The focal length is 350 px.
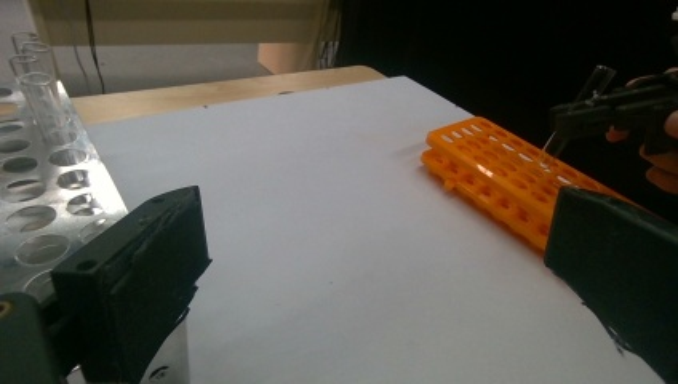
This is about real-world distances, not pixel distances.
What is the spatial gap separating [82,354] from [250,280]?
0.646 feet

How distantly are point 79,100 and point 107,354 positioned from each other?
475 millimetres

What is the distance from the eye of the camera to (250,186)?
0.330m

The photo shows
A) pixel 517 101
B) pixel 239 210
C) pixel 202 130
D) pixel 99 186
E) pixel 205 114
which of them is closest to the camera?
pixel 99 186

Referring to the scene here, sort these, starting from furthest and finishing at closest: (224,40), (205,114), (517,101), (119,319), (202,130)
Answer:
(224,40)
(517,101)
(205,114)
(202,130)
(119,319)

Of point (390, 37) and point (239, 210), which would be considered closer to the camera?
point (239, 210)

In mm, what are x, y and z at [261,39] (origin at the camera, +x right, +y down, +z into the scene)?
(-375, -752, 1709)

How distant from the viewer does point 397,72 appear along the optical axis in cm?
150.3

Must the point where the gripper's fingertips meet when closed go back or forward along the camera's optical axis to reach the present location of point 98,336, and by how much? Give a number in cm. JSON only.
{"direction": "back", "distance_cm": 5.5}

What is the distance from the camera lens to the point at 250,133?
401 mm

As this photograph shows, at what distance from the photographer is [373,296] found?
0.861 ft

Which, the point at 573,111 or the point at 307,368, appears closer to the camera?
the point at 307,368

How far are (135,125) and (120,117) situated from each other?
0.059 meters

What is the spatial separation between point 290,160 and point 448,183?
0.175 meters

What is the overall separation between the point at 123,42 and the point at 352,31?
3.011 ft

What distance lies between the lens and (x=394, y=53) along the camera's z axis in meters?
1.487

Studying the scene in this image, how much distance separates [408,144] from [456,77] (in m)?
0.952

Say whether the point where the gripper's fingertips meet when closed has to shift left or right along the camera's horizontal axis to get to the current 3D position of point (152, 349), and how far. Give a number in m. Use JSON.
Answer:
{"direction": "left", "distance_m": 0.047}

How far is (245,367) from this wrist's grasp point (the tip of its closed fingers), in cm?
14.9

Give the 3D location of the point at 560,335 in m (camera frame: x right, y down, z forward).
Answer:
(0.176, 0.114, 0.270)

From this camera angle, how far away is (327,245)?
11.53 inches

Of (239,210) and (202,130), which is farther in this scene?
(202,130)

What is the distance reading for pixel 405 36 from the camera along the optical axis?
1418mm

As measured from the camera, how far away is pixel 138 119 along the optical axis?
37.8cm

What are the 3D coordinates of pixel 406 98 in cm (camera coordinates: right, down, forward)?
(11.8, -15.6, 58.4)

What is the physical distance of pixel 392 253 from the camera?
0.988 feet

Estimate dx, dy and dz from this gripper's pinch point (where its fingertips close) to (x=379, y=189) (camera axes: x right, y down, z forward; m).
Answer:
(0.035, -0.008, 0.258)
